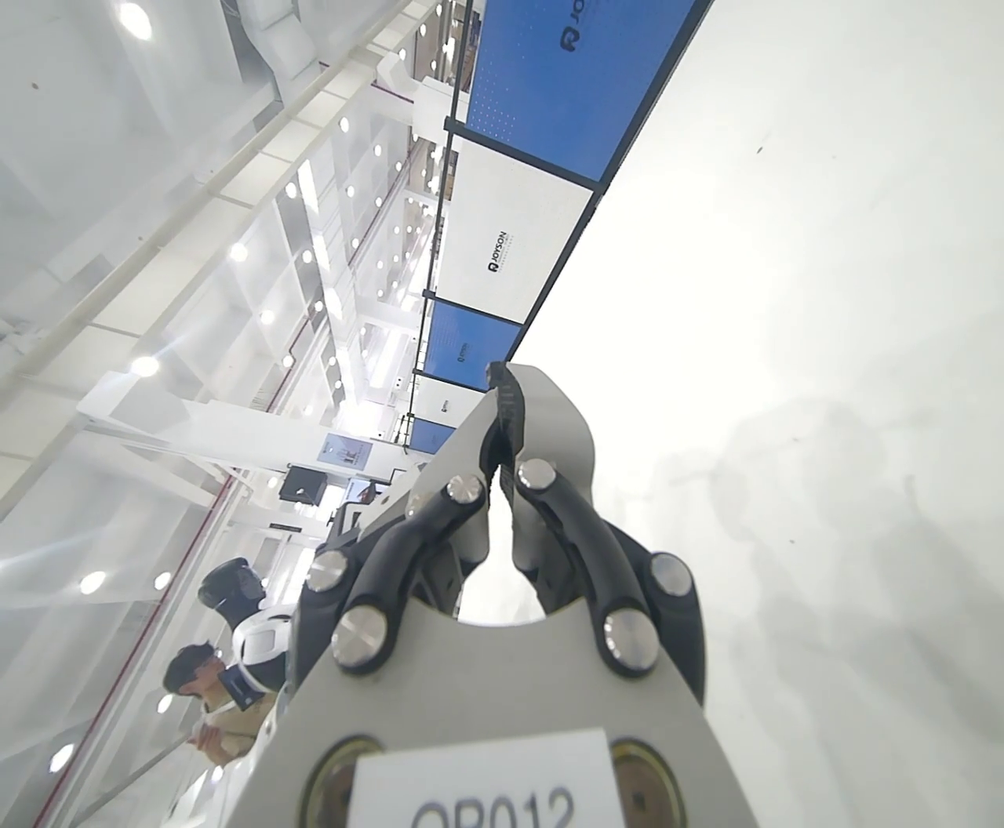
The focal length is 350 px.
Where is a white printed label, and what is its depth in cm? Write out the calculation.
Position in the image: (483, 775)
Endpoints: (354, 778), (614, 778)
Size in pixels = 614 - 354 = 260 px
Physical size ≈ 3.5 cm
Distance = focal length × physical size / size in pixels = 350 × 3.5 / 260 = 4.7 cm
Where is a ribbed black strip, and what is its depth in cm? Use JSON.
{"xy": [507, 393], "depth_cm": 11.1}
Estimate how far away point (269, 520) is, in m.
4.411
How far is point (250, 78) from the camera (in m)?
4.064
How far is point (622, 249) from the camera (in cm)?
33.1
